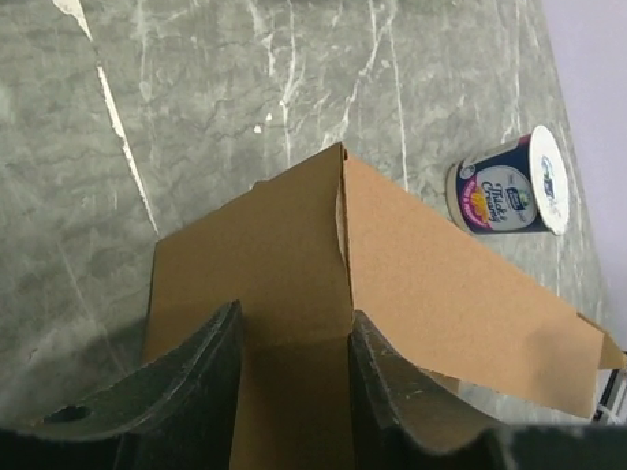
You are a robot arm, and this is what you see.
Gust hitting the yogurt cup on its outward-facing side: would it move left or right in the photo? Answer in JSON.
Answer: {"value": "left"}
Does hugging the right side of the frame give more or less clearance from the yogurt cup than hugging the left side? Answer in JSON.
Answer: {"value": "less"}
